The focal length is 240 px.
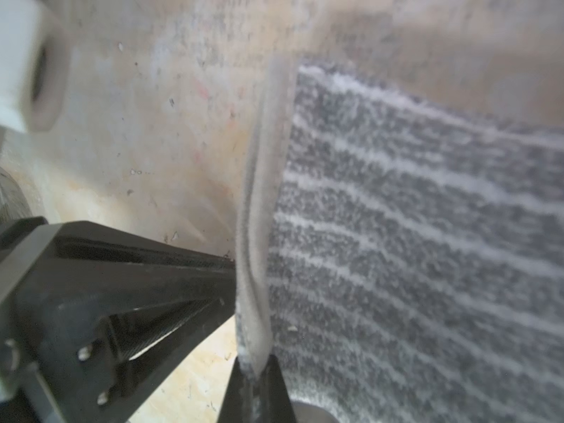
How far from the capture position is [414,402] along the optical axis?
0.302ft

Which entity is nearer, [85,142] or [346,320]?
[346,320]

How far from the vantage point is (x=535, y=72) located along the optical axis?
0.073 metres

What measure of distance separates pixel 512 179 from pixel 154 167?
157mm

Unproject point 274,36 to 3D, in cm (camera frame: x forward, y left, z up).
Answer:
(9.8, 0.4, 6.6)

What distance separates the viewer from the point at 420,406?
0.092m

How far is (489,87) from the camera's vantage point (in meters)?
0.076

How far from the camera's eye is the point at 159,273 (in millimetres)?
91

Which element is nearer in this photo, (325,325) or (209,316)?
(325,325)

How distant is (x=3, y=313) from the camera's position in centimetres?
5.6

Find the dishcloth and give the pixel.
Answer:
[443,238]

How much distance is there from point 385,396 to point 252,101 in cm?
12.7

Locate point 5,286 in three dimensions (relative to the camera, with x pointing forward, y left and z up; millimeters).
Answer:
(60, 78, -20)

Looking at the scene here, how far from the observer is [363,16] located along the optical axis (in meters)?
0.084

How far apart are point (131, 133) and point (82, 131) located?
0.173 feet

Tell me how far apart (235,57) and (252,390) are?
0.121m

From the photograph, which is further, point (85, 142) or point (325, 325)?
point (85, 142)

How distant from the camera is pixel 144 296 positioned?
0.083 metres
